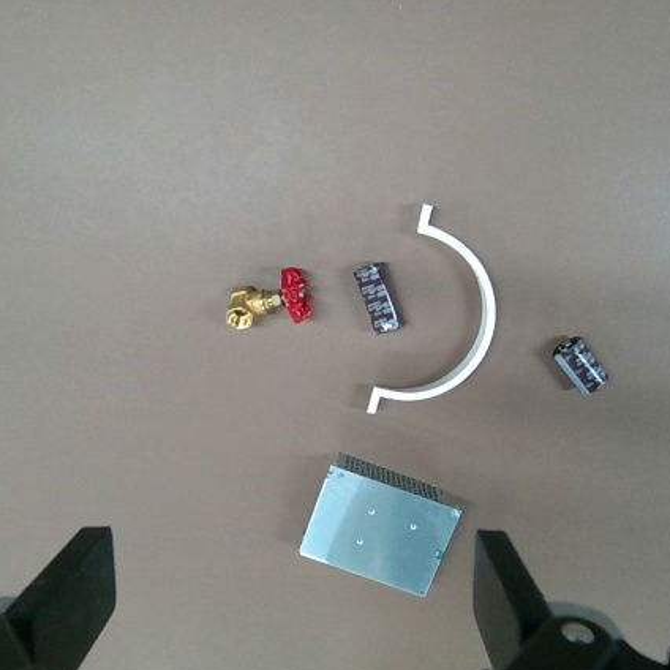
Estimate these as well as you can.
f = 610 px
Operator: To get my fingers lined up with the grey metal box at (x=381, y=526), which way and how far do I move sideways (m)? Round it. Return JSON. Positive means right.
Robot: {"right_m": 0.06}
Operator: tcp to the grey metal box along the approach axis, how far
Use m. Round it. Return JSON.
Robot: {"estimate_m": 0.40}
